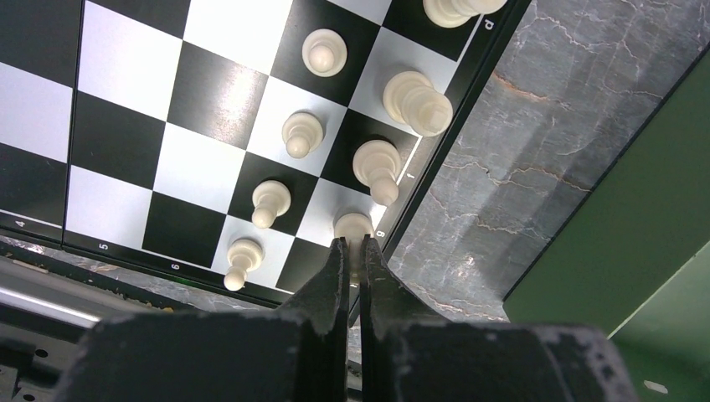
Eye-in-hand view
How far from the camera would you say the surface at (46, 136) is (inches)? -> 5.4
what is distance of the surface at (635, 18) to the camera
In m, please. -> 0.149
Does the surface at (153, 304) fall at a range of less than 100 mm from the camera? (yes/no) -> no
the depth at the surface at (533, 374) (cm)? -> 3.1
